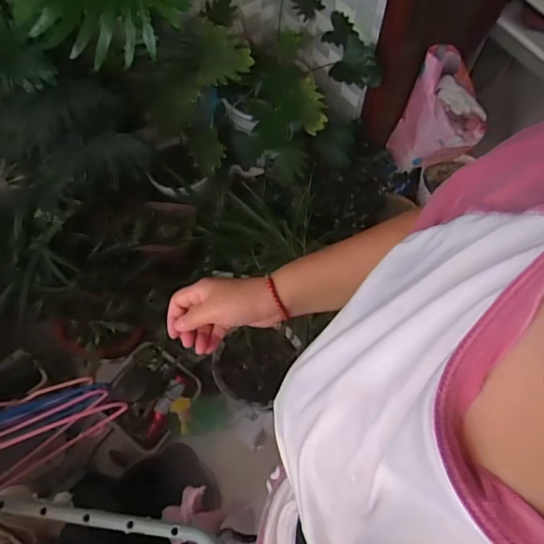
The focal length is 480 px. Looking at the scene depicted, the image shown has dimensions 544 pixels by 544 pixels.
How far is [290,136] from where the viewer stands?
1.348 metres

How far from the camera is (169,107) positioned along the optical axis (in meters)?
1.406

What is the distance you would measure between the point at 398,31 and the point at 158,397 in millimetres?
1221

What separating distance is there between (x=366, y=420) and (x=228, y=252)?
1.175m

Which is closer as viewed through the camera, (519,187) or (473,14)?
(519,187)

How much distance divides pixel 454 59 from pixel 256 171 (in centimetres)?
67.3

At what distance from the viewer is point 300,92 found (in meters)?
1.262

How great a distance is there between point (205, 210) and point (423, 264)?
4.073 feet

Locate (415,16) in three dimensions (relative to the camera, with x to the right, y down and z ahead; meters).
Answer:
(0.394, -0.702, 1.332)

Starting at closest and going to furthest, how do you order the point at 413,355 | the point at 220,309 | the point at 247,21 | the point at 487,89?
the point at 413,355 → the point at 220,309 → the point at 247,21 → the point at 487,89

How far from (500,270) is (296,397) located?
187 millimetres

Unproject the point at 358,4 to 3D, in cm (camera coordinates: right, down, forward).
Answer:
(23.7, -73.1, 132.5)

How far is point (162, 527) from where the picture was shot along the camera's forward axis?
1.743 ft

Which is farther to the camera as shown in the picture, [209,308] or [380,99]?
[380,99]

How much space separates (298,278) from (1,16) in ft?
3.083

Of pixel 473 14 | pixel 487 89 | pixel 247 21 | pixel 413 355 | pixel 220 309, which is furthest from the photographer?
pixel 487 89

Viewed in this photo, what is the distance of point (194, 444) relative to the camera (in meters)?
1.320

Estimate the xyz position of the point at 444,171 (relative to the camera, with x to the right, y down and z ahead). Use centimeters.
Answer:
(57.9, -33.8, 162.3)

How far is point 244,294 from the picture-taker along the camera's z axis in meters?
0.516

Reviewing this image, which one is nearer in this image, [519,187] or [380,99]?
[519,187]

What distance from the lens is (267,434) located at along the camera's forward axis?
1371 millimetres

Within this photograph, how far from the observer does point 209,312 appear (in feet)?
1.695

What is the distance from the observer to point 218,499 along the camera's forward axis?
987 millimetres
